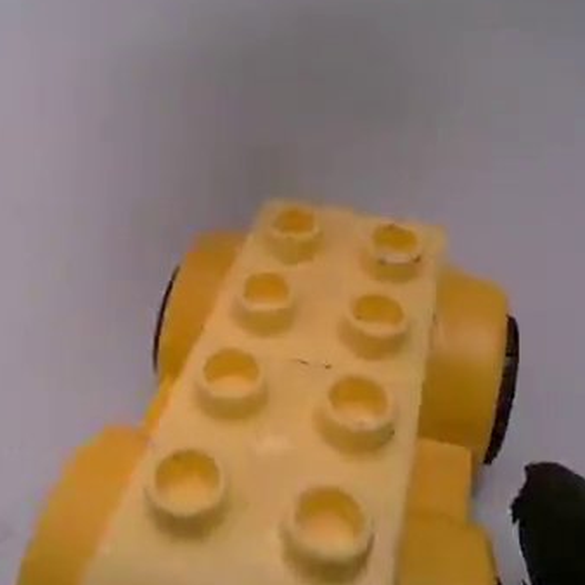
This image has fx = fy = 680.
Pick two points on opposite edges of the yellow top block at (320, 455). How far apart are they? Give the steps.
Physical size ≈ 3.1 cm
Opposite edges: (154, 431), (411, 468)
Size in pixels = √((411 − 154)² + (468 − 431)²) = 260 px
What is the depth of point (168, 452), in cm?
7.8
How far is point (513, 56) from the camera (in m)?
0.255
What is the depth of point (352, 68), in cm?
25.0
